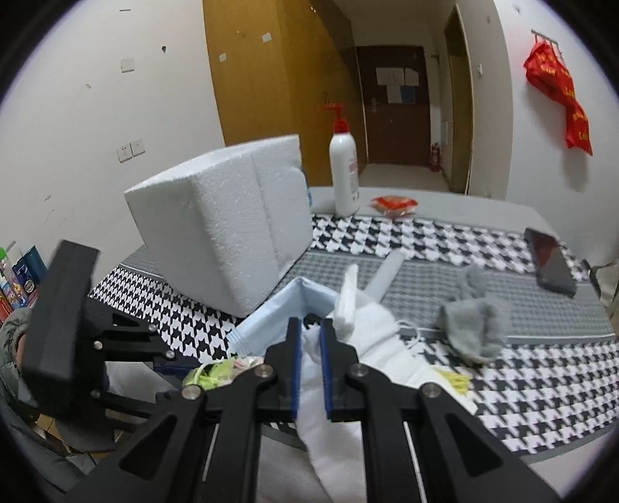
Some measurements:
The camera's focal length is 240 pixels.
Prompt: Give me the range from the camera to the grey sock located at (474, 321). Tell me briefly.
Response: Around 16.6 centimeters.

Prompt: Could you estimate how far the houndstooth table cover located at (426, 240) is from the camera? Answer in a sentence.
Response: It's 32.5 centimeters away.

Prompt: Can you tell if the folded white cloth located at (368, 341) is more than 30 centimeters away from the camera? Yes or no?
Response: no

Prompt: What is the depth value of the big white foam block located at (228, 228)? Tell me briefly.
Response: 19.7 centimeters, roughly.

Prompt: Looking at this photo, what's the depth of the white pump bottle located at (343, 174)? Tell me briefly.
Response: Somewhere near 36.8 centimeters.

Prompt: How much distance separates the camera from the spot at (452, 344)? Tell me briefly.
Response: Depth: 16.8 centimeters.

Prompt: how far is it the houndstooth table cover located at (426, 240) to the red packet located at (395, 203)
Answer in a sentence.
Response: It's about 9.6 centimeters.

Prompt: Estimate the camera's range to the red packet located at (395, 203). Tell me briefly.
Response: 38.6 centimeters.

